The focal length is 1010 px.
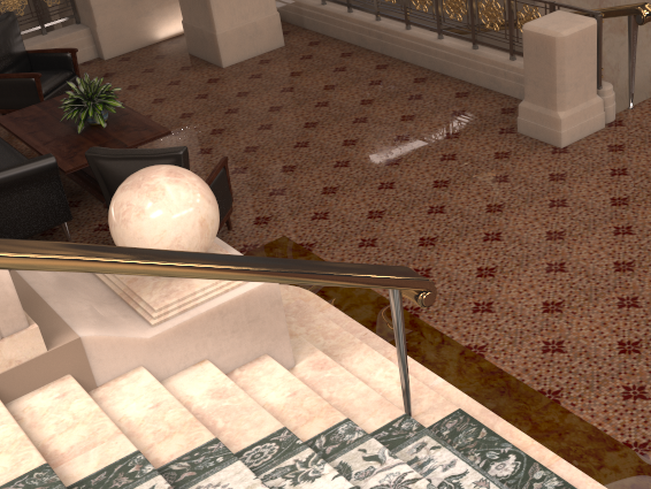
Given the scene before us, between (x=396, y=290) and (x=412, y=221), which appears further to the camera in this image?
(x=412, y=221)

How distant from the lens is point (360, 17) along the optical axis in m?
9.61

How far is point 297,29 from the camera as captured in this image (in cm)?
1042

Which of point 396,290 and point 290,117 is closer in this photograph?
point 396,290

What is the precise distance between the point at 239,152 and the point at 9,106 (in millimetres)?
2395

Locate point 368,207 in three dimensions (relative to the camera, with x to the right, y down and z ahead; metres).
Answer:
(0.29, -0.24, 6.88)

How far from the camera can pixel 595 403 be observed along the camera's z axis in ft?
15.8

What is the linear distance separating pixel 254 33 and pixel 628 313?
5496mm

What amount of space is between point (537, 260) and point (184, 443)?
285 centimetres

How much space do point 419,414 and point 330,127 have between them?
389cm

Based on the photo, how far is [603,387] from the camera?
4.90 meters

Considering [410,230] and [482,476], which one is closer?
[482,476]

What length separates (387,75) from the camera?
8959 mm

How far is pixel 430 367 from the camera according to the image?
5.24m

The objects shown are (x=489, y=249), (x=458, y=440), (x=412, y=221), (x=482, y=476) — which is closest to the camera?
(x=482, y=476)

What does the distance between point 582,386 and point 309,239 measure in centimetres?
228

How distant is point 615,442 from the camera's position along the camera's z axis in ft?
14.9

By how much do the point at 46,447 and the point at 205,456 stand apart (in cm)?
60

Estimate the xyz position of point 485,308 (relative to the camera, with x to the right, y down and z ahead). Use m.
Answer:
(0.89, 0.36, 5.63)

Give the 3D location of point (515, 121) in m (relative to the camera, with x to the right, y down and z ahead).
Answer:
(1.44, -0.92, 7.74)

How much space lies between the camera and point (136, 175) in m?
4.59

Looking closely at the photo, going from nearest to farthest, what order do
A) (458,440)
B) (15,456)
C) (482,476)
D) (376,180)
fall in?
1. (15,456)
2. (482,476)
3. (458,440)
4. (376,180)

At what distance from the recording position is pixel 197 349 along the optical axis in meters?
4.53
